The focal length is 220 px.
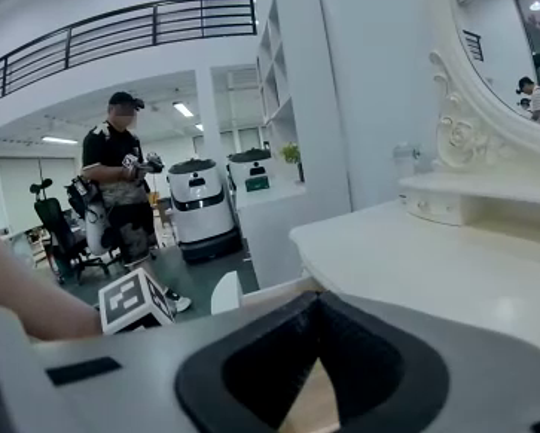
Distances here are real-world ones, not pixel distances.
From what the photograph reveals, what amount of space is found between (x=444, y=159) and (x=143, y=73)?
12.360 feet

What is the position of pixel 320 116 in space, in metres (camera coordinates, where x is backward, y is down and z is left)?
(-1.048, -0.509, -0.248)

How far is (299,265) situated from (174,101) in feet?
13.742

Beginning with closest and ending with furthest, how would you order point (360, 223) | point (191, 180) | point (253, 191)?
point (360, 223) → point (253, 191) → point (191, 180)

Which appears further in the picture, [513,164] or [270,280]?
[270,280]

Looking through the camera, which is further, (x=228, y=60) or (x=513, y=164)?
(x=228, y=60)

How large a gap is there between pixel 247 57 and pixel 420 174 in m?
3.305

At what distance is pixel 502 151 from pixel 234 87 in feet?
14.357

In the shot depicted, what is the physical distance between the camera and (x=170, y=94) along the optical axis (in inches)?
153.82

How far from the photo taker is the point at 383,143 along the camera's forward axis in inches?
29.80

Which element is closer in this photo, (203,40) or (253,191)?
(253,191)

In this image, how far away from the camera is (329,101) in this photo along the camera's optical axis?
103.3 cm

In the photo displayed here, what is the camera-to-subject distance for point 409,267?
0.317m

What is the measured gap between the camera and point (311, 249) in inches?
18.81

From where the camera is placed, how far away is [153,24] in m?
2.628

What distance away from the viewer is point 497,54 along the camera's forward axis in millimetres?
239

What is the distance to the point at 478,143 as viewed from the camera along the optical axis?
1.142ft

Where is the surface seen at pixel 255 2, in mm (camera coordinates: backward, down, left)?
(-2646, -3332, 409)

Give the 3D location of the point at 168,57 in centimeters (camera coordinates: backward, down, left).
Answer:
(-272.9, -221.8, 157.6)

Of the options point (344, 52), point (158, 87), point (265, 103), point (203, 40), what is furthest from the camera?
point (158, 87)

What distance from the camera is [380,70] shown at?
2.107 ft

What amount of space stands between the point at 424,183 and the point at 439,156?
0.135m

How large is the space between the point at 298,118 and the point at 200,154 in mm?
3850
